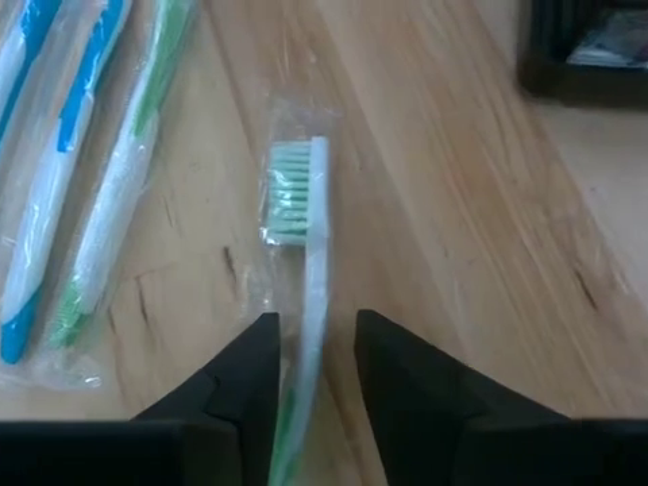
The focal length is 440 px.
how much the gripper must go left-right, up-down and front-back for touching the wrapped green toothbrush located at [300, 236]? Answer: It's 0.01 meters left, 0.02 meters up and 0.01 meters forward.
